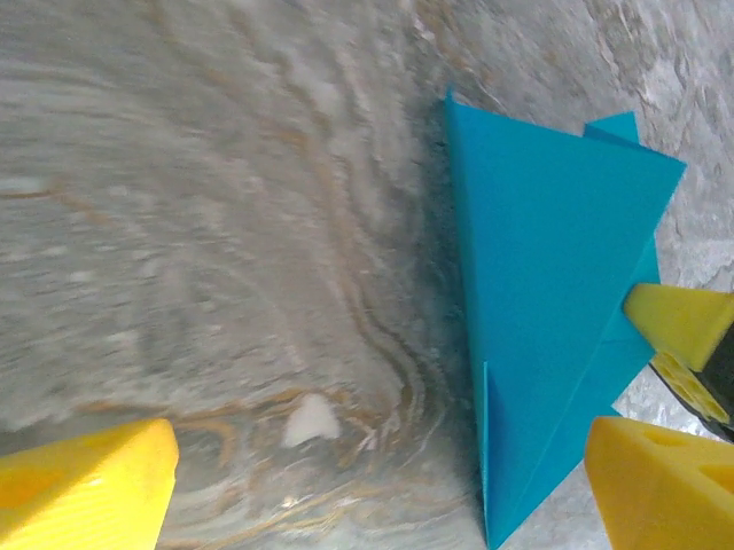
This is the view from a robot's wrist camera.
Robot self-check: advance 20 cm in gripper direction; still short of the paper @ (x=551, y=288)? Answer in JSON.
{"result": false}
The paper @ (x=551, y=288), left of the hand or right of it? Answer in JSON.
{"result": "right"}
